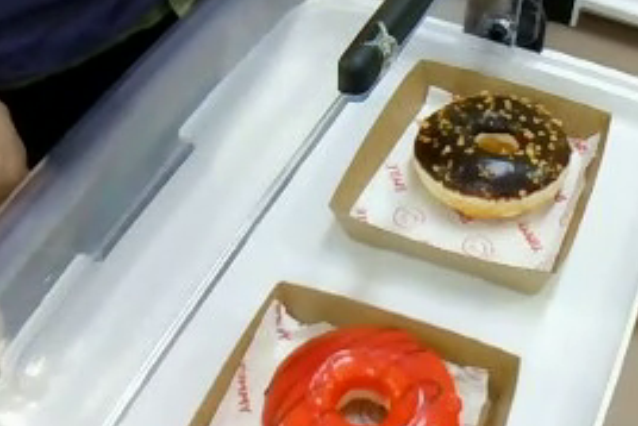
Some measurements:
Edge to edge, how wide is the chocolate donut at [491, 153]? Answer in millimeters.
90 mm
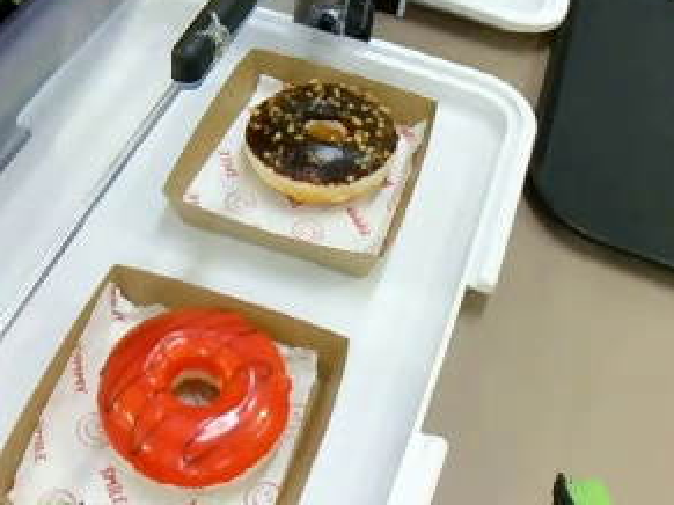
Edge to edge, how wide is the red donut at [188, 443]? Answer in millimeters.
90 mm
